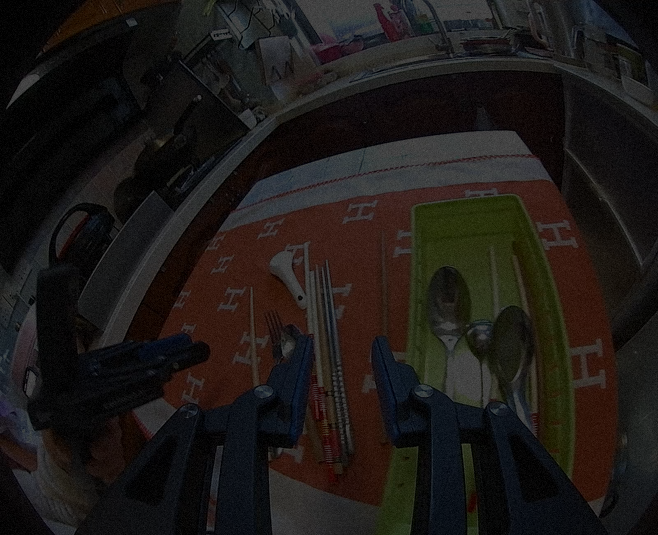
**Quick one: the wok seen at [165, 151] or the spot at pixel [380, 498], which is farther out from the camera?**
the wok seen at [165, 151]

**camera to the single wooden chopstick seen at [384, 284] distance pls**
around 26.2 centimetres

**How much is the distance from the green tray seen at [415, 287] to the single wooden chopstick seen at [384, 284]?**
around 7.1 centimetres

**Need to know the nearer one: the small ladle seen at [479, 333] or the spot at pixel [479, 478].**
the spot at pixel [479, 478]

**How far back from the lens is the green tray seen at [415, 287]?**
around 19.2 centimetres

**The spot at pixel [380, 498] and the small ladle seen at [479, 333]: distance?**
around 15.6 centimetres

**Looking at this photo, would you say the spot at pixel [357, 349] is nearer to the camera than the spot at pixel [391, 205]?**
yes

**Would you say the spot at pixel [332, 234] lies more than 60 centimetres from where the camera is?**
no

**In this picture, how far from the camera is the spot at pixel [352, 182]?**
around 41.6 centimetres

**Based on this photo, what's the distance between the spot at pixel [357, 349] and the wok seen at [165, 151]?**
around 80.9 centimetres

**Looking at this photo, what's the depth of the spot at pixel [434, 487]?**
around 4.0 centimetres

